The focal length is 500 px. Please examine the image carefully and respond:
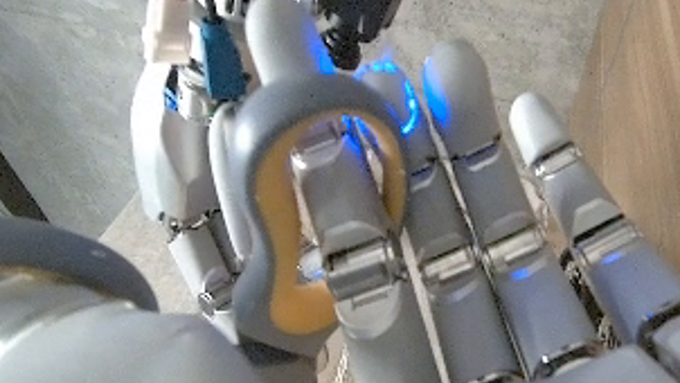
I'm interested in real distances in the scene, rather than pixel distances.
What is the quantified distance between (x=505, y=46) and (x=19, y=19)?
3.519 feet

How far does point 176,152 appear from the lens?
0.246 m

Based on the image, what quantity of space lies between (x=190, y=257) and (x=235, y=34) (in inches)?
4.48

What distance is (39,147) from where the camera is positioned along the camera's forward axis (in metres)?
1.589

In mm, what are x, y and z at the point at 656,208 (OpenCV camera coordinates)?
(246, 11, 357)

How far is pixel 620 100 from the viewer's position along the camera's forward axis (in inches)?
21.73

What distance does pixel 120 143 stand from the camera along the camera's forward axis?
57.55 inches

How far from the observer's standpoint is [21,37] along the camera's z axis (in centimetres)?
133.3

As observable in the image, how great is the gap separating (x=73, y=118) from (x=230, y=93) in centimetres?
139.4

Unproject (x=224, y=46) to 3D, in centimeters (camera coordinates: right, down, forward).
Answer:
(-4.1, -4.8, 20.5)

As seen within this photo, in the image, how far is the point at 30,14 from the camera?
4.192 feet

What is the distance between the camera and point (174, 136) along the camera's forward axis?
24.3cm

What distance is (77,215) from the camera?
1753 millimetres

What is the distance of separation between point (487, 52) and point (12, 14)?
105.1 centimetres

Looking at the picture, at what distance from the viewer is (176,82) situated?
0.760 feet

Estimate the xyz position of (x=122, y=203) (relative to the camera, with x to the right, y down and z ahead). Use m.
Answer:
(-0.632, 0.046, 1.637)
